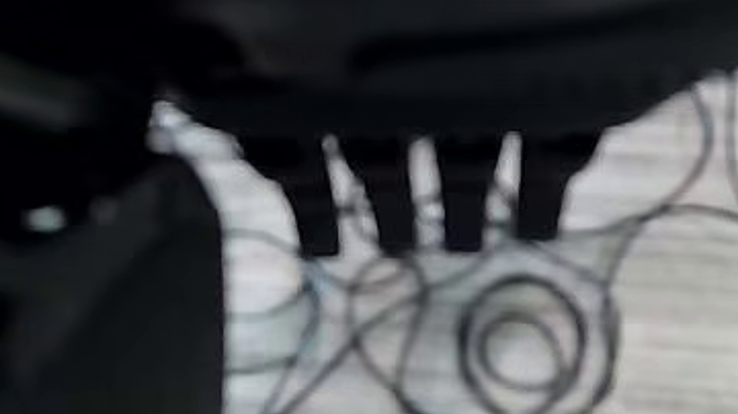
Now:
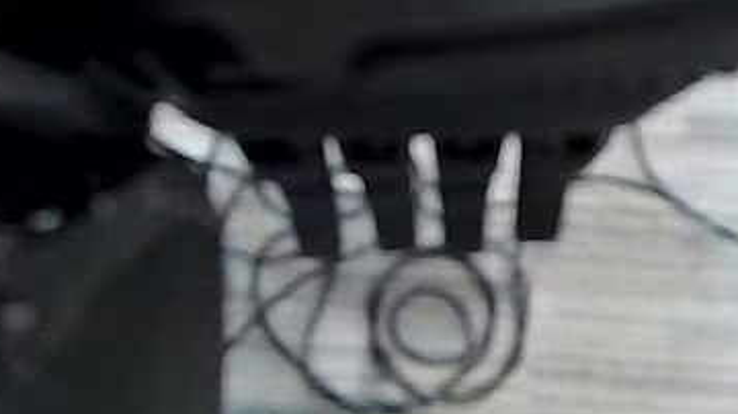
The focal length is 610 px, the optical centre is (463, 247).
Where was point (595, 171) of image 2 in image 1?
[686, 199]
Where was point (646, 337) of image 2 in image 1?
out of view
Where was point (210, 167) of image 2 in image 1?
hidden
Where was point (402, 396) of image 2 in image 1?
out of view
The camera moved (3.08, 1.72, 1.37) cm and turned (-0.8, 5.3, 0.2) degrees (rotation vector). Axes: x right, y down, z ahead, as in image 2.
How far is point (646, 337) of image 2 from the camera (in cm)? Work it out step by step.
In image 1: out of view, so can't triangulate
Depth ≈ 54.1 cm
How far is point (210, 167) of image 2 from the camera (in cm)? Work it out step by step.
In image 1: hidden, so can't triangulate
Depth ≈ 57.6 cm
